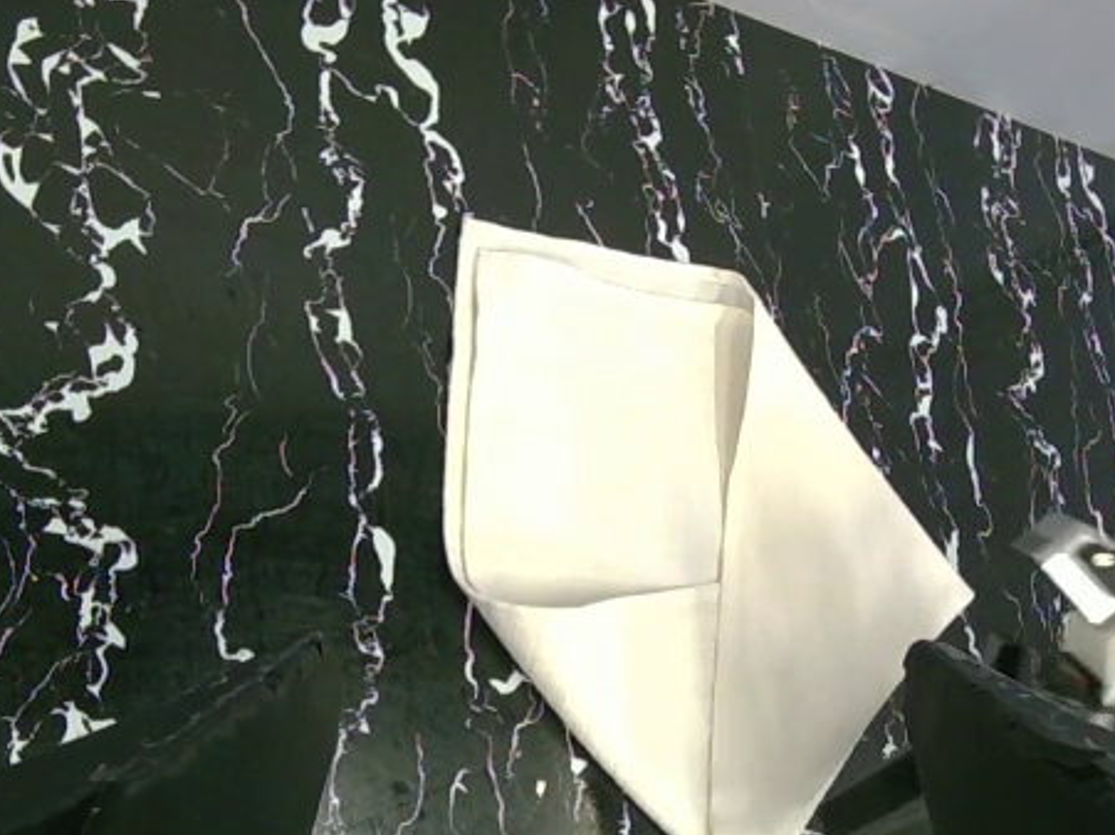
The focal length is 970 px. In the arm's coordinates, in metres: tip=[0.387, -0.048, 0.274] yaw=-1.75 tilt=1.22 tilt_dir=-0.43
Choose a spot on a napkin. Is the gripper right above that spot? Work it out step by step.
Napkin: at (676, 537)
Where the gripper would land: (245, 739)
Offset right in the picture ≈ 0.194 m
Offset up in the picture ≈ 0.108 m
Picture right, in the arm's axes = (cos(yaw), sin(yaw)) = (cos(-1.75), sin(-1.75)) = (-0.178, -0.984)
Picture up, in the arm's axes = (-sin(yaw), cos(yaw)) = (0.984, -0.178)
Move = offset right × picture right + offset up × picture up = 0.194 × (-0.178, -0.984) + 0.108 × (0.984, -0.178) = (0.072, -0.210) m
Goal = tip + move = (0.387, -0.048) + (0.072, -0.210) = (0.459, -0.258) m
Distance to move = √(0.072² + (-0.210)²) = 0.222 m
Lined up (within 0.02 m)? 0.222 ≥ 0.02, so no
